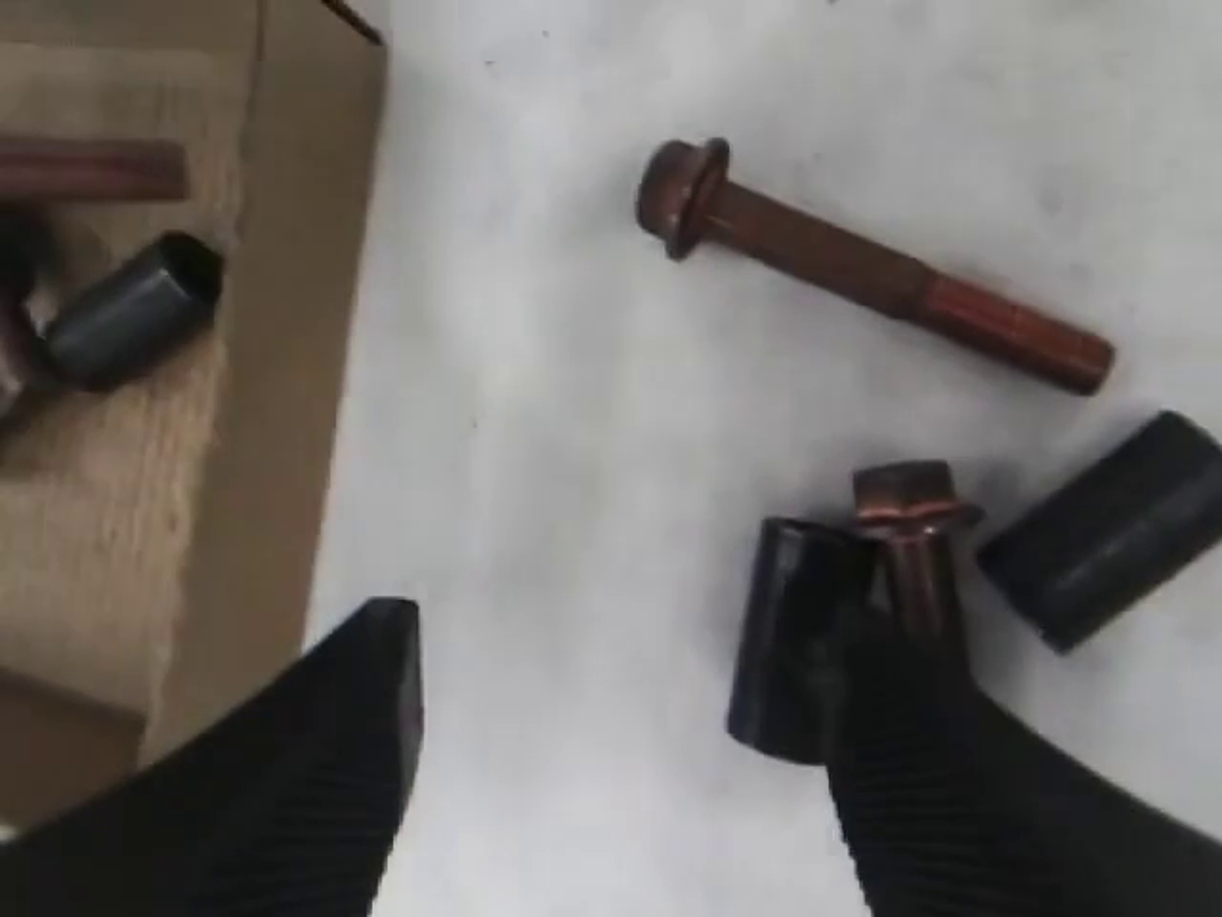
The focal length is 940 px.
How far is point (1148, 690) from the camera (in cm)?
14.1
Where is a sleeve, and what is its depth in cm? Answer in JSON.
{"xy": [795, 633], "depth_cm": 14.1}
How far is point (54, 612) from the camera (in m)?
0.206
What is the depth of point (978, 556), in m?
0.139
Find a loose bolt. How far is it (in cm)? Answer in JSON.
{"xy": [867, 268], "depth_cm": 14.6}
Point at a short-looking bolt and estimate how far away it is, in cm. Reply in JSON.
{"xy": [913, 501], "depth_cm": 13.9}
